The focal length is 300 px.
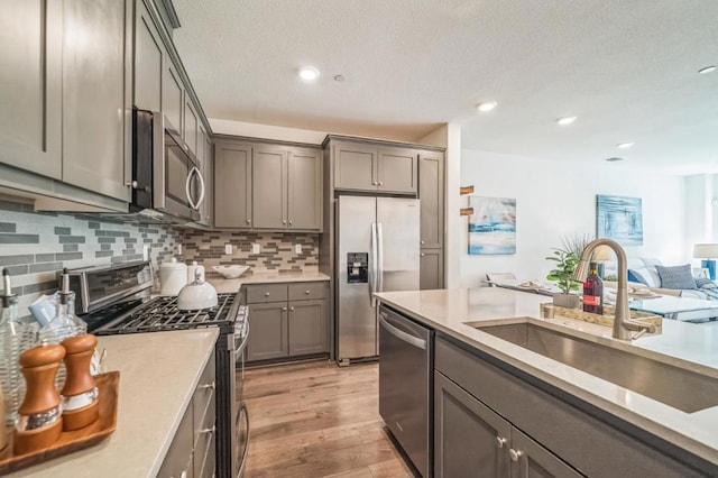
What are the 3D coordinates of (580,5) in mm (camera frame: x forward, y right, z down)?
(1728, 1257, -1327)

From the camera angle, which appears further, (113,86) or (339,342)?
(339,342)

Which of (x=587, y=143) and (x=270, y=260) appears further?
(x=587, y=143)

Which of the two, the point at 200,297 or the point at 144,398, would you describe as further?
the point at 200,297

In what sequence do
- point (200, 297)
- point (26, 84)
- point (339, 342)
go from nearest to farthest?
point (26, 84) < point (200, 297) < point (339, 342)

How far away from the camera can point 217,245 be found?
3.34 m

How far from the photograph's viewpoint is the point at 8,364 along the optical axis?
0.62 meters

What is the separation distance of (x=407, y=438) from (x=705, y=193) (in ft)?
27.2

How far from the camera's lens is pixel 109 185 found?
939mm

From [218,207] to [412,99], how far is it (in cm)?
219

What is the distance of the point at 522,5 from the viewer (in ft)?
5.67

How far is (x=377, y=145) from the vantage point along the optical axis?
3326 mm

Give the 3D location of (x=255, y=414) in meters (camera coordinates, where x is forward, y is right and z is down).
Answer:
(2.19, -0.75, 1.26)

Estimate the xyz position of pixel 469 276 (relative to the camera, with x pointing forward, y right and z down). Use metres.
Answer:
(4.73, 1.72, 0.58)

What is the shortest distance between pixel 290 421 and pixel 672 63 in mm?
3881

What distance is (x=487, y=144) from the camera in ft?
14.5

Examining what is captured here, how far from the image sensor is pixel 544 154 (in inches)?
194

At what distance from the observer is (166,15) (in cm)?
169

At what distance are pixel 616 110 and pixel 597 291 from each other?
2.98 metres

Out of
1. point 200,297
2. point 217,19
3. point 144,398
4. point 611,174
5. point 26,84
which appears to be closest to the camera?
point 26,84

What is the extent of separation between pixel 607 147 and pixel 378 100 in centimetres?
387

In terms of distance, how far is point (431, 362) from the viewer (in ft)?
4.62

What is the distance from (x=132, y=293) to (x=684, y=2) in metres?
3.49
